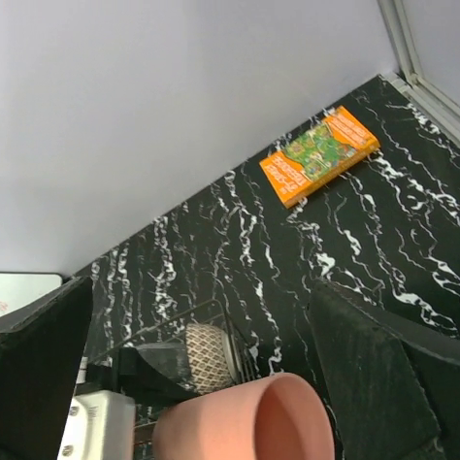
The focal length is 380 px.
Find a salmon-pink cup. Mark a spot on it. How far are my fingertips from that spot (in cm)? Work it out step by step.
Where the fingertips would meet: pixel (196, 286), depth ≈ 14.9 cm
Salmon-pink cup: pixel (269, 421), depth ≈ 29.7 cm
Ahead = object depth − fingertip depth = 29.7 − 14.9 = 14.8 cm
Right of the fingertips ≈ 5.6 cm
Down from the fingertips ≈ 12.6 cm
Straight-line distance = √(ahead² + right² + down²) = √(14.8² + 5.6² + 12.6²) = 20.2 cm
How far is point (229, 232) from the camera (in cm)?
80.0
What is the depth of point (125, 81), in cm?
71.6
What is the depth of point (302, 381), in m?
0.277
